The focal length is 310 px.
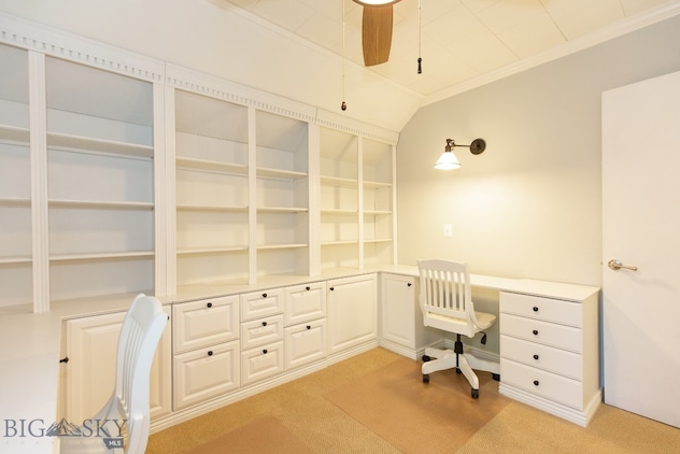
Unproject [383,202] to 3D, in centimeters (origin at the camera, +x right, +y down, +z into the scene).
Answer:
(54, -30, 388)

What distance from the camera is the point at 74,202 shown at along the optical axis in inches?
73.8

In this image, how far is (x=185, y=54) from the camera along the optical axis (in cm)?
212

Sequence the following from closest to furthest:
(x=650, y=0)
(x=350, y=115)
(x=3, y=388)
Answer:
(x=3, y=388), (x=650, y=0), (x=350, y=115)

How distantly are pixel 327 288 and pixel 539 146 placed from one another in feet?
7.19

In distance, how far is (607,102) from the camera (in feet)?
7.26

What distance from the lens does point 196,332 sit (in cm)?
213

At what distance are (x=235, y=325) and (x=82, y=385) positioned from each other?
0.88 metres

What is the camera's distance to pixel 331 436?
193cm

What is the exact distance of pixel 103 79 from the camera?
2001 mm

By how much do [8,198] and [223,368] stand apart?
1.60 m

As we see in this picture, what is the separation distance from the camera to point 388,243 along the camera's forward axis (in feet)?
12.4

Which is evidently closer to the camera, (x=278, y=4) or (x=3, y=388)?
(x=3, y=388)

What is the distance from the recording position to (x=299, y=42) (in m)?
2.38

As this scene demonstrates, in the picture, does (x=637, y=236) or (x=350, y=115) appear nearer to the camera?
(x=637, y=236)

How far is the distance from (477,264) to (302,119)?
84.2 inches

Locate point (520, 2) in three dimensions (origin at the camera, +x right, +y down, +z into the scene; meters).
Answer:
(1.14, -1.42, 1.98)

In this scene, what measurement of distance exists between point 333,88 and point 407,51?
693 mm

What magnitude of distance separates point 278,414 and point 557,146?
9.66 ft

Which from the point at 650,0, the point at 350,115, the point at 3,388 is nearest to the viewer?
the point at 3,388

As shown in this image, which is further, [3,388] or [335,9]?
[335,9]

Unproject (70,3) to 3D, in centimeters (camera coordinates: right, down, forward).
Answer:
(-146, -121, 170)

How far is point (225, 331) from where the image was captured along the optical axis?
2257mm
